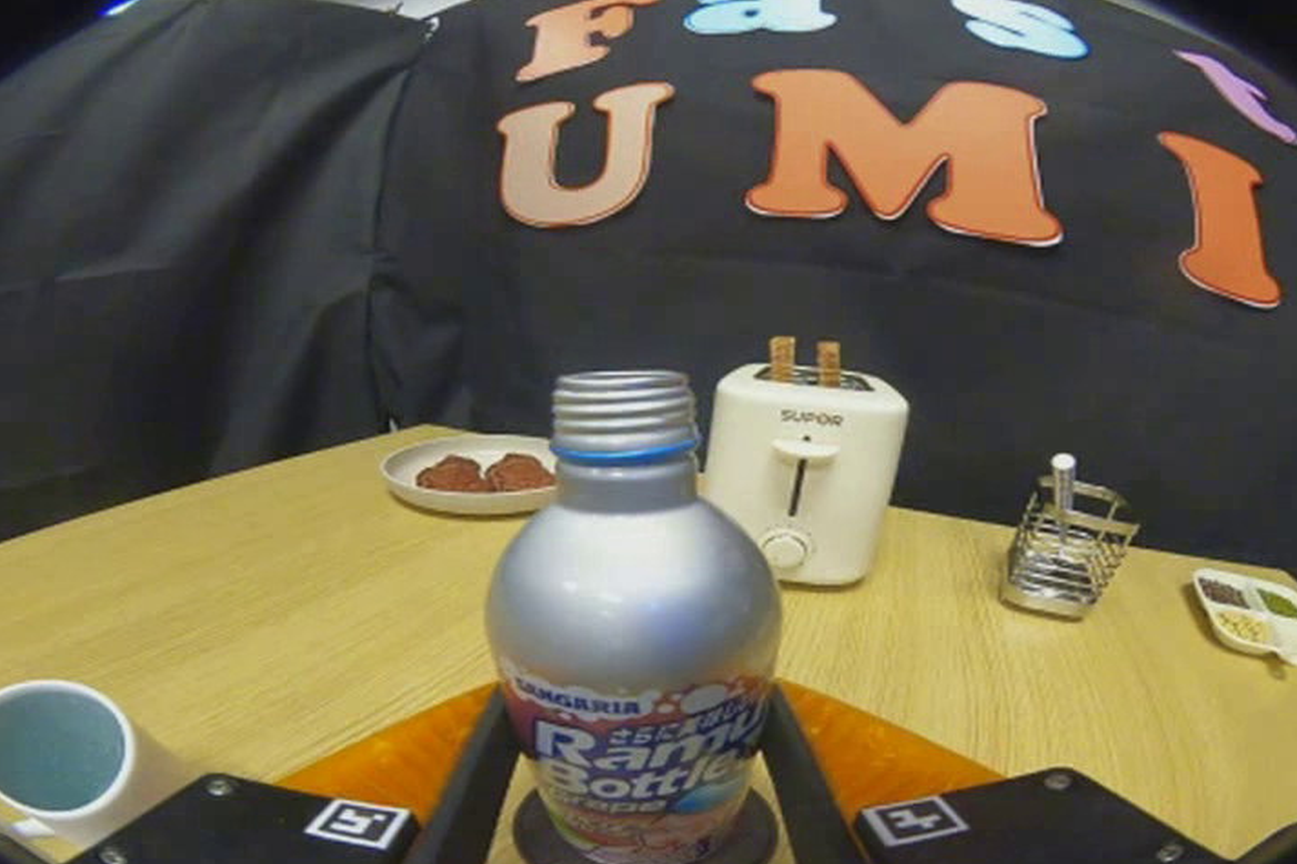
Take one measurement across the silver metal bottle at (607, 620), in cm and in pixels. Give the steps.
Physical size: about 5.9 cm
Edges: (488, 620), (781, 620)
Size in pixels = 781 - 488 = 293 px
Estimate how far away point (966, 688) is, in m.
0.281
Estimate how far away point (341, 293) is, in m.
0.833
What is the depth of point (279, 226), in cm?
70.2
